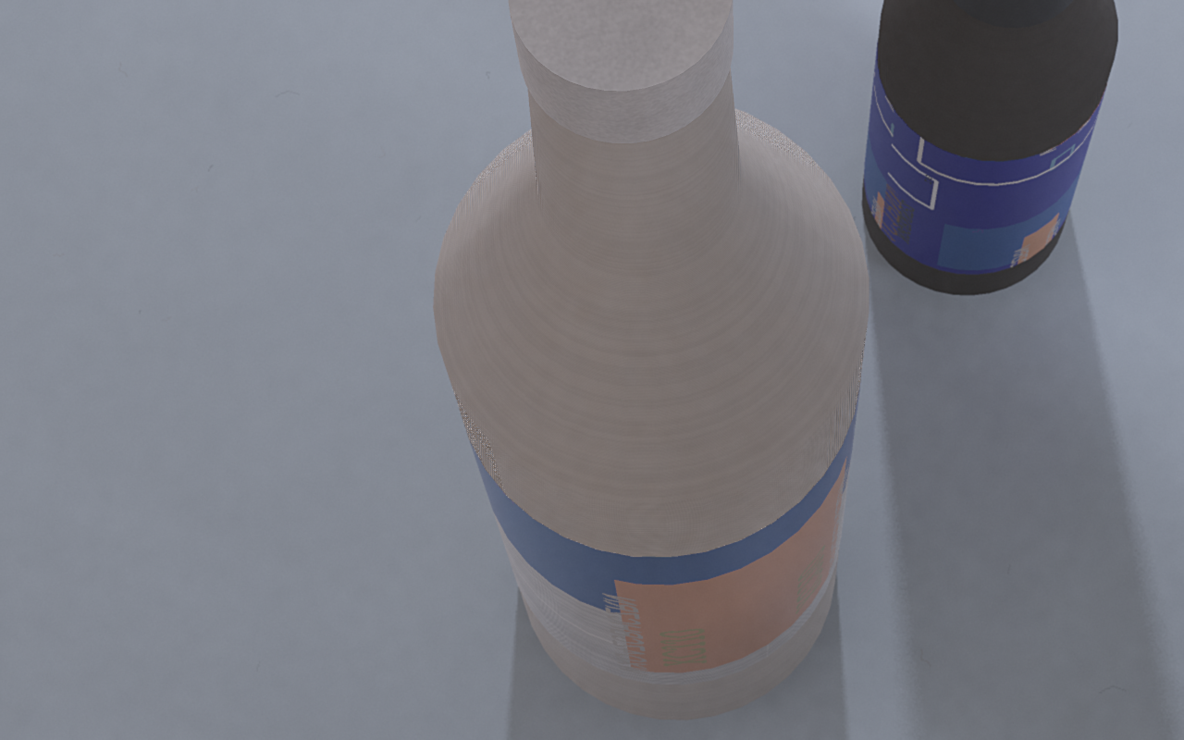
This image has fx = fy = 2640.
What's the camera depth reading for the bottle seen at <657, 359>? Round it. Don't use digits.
Forty-two centimetres
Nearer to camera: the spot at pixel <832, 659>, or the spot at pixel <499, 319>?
The spot at pixel <499, 319>
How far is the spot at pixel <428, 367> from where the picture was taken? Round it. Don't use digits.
Sixty-five centimetres
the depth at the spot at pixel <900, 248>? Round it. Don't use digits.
Sixty-four centimetres
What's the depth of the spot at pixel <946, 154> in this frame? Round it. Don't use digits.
Fifty-eight centimetres
